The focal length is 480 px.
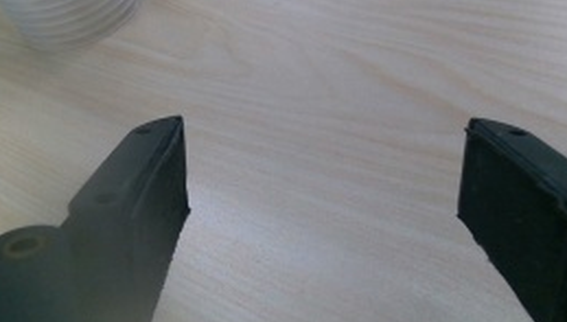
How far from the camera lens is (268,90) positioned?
0.195 meters

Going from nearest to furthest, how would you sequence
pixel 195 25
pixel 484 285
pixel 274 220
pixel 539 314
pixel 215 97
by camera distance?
pixel 539 314 < pixel 484 285 < pixel 274 220 < pixel 215 97 < pixel 195 25

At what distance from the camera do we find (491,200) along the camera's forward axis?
0.092 m

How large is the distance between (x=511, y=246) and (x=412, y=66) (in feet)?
0.387

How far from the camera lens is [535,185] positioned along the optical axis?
0.253ft

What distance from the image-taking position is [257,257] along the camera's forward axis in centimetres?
15.7

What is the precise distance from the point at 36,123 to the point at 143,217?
0.508ft

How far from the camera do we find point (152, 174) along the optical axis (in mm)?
82

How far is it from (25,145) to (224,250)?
0.339 feet

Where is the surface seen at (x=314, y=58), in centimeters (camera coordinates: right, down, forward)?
(1.3, -4.4, 20.2)

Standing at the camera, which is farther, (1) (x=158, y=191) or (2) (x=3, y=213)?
(2) (x=3, y=213)

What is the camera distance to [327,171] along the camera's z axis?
171 millimetres

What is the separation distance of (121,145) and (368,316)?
0.090 meters

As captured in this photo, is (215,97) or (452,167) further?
(215,97)

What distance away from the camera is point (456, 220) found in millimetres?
154

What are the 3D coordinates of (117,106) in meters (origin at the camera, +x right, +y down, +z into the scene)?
(-0.072, -0.024, 0.203)

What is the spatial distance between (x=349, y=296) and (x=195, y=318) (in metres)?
0.047

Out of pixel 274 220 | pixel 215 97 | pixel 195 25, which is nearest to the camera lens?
pixel 274 220

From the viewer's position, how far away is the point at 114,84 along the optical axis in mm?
211

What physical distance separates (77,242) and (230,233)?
0.310 feet

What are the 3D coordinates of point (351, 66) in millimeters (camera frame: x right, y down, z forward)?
(28, -39, 196)

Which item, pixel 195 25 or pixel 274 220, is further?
pixel 195 25

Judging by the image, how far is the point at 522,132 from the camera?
0.302 feet
